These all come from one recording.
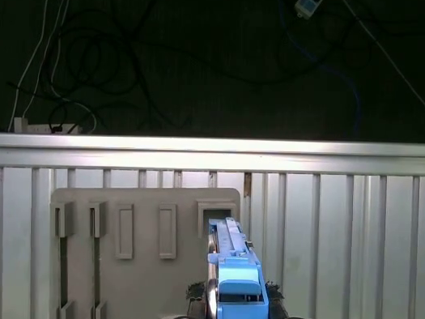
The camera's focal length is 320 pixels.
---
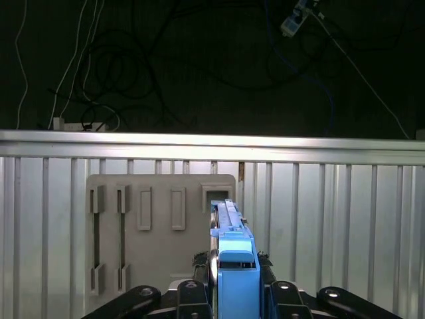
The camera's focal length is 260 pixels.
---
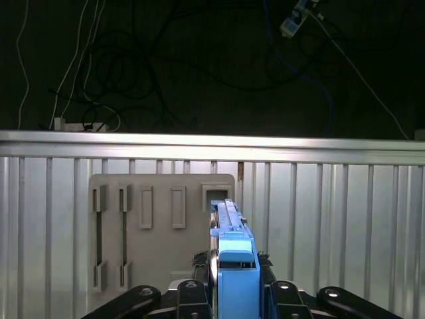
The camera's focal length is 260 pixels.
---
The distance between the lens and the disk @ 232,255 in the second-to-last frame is 13 cm.
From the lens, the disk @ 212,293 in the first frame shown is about 13 cm away.
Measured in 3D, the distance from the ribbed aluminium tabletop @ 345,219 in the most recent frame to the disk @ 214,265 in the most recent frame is 33 cm.
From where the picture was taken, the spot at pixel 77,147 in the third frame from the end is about 36 cm away.
